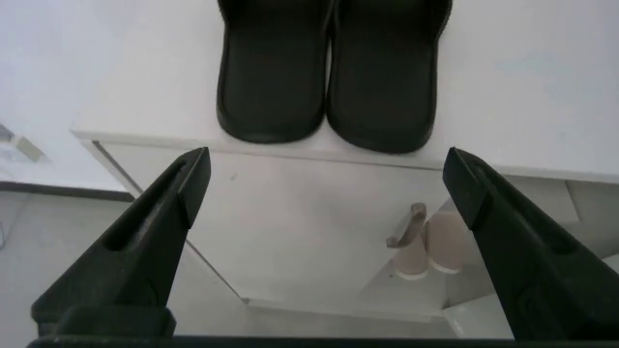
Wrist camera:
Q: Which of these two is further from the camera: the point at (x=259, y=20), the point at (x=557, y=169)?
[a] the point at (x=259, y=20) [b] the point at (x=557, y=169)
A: a
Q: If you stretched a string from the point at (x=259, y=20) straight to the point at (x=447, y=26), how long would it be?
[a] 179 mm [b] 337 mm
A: a
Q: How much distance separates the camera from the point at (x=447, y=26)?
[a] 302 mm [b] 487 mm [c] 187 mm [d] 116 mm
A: a
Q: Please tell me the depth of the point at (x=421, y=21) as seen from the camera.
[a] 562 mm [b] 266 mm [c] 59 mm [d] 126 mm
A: b
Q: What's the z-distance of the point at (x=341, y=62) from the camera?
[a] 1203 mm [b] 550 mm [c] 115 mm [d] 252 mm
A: d
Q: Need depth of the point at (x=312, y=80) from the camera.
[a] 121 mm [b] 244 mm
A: b
